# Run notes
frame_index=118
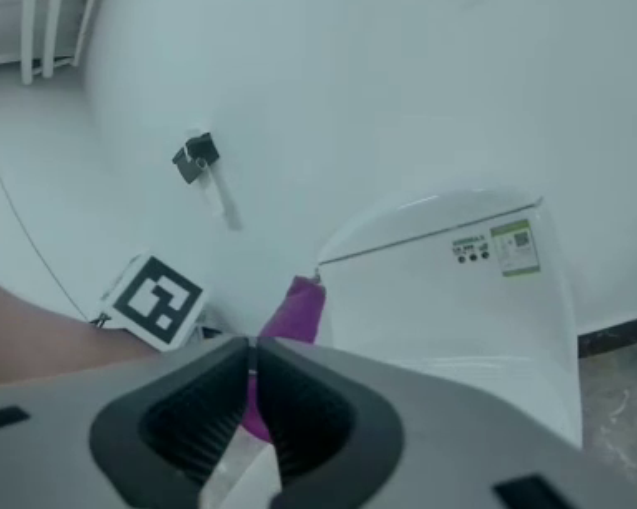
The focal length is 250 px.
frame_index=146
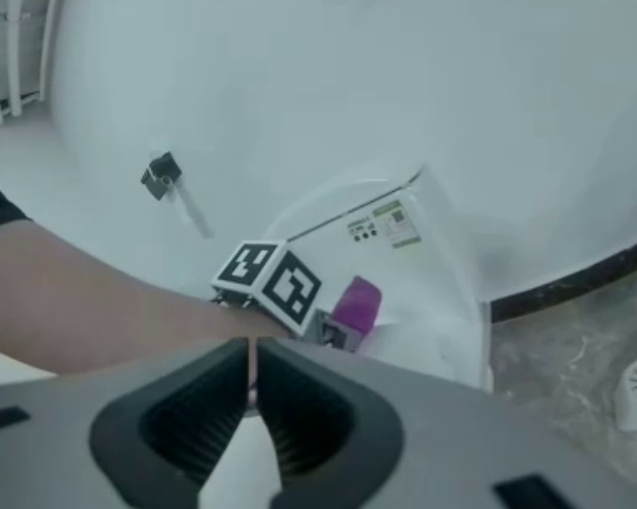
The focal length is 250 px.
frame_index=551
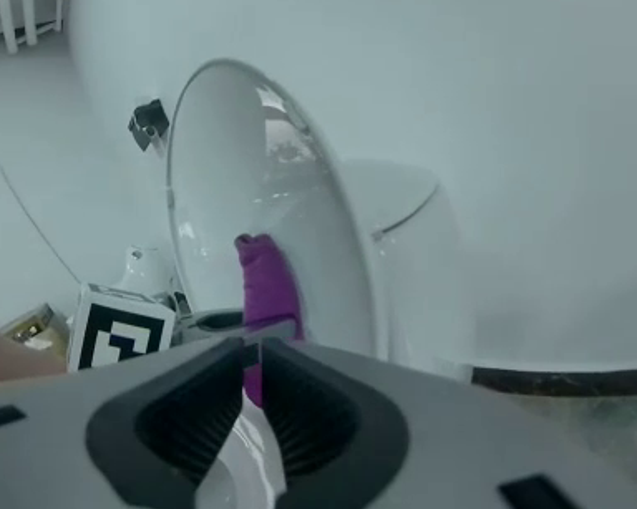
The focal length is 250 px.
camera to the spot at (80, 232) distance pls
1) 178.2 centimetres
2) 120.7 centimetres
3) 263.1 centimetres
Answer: 2) 120.7 centimetres
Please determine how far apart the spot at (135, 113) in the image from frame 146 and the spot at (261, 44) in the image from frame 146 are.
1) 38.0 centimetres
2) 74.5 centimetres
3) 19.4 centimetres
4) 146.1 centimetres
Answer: 2) 74.5 centimetres
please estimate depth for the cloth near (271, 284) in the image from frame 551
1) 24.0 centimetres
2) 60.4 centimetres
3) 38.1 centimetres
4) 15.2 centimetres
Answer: 1) 24.0 centimetres
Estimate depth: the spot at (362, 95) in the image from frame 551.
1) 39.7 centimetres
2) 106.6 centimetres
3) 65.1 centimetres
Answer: 1) 39.7 centimetres
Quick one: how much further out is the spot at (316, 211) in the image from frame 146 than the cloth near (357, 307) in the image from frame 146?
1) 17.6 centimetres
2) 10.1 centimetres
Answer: 2) 10.1 centimetres
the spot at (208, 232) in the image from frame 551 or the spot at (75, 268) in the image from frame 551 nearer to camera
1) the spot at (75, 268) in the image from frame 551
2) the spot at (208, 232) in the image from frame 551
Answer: 2) the spot at (208, 232) in the image from frame 551
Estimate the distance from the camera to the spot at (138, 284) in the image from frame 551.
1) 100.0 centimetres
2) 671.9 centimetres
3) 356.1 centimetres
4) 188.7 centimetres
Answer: 1) 100.0 centimetres
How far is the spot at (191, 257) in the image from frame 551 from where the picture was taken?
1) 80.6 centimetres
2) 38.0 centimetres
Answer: 2) 38.0 centimetres
